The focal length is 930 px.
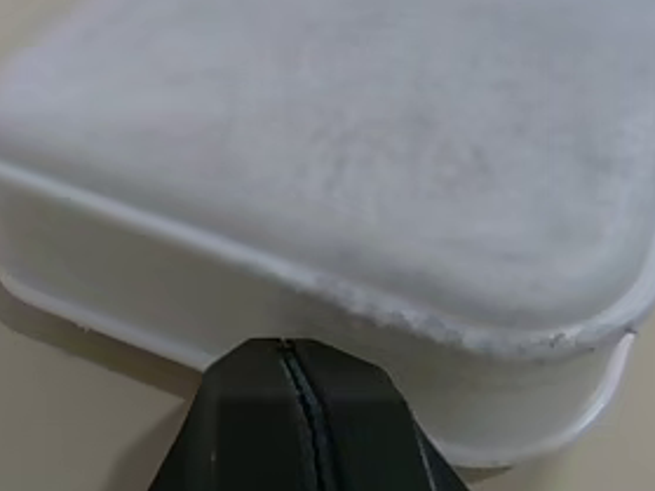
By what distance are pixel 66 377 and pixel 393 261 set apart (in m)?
0.046

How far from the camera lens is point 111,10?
0.117 m

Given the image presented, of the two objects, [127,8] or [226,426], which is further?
[127,8]

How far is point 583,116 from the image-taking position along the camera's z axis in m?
0.109

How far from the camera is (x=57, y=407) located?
10.7 centimetres

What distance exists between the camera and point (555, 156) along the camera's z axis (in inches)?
4.07

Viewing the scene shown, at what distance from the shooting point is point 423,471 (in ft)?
0.228

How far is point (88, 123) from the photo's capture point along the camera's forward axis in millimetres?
99

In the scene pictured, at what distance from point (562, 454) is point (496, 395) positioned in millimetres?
22

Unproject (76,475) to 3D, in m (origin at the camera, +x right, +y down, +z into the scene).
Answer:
(-0.028, 0.026, 0.101)

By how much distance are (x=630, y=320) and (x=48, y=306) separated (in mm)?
64

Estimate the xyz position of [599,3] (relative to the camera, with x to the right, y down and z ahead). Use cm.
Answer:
(3.5, -3.2, 12.9)

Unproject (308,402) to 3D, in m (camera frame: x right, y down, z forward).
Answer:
(-0.002, 0.013, 0.074)

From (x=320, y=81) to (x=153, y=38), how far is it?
0.070 ft

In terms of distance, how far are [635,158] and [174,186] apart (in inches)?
1.95

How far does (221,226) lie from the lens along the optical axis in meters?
0.093

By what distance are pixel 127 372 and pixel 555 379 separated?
0.051m

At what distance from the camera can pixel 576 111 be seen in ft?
0.360

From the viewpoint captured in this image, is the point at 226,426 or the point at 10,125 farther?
the point at 10,125

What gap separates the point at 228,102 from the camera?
4.09 inches

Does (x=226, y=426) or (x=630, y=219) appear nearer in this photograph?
(x=226, y=426)
